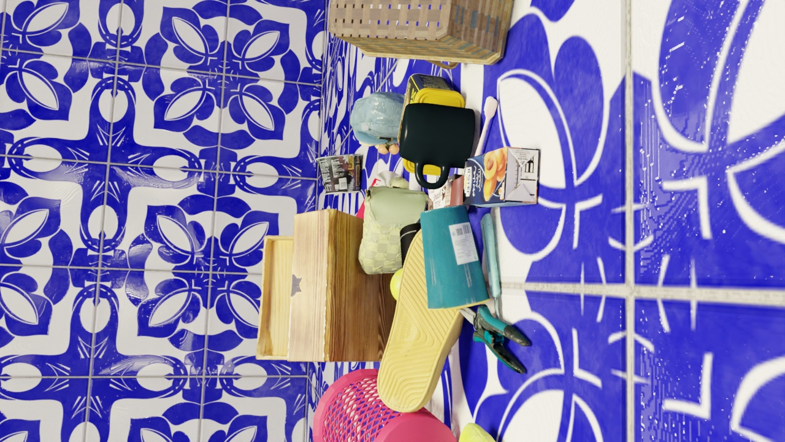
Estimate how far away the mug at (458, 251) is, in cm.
70.0
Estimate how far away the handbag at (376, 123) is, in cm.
111.0
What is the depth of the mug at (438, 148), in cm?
79.3
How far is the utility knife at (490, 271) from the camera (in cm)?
68.6
